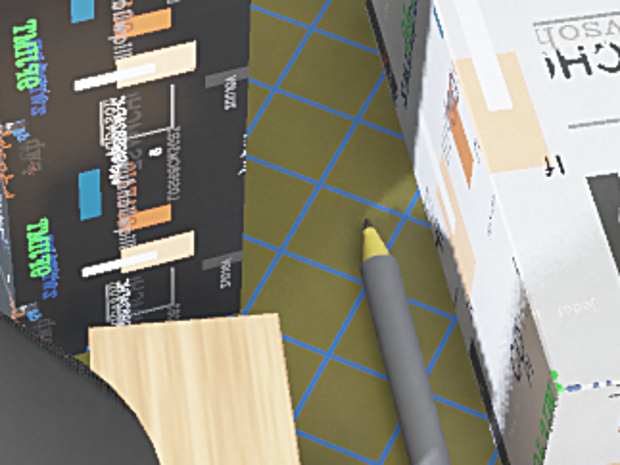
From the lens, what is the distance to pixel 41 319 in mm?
764

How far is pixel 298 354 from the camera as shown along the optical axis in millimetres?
788

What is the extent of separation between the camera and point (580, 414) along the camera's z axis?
70.0 cm

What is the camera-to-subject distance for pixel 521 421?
0.735 m
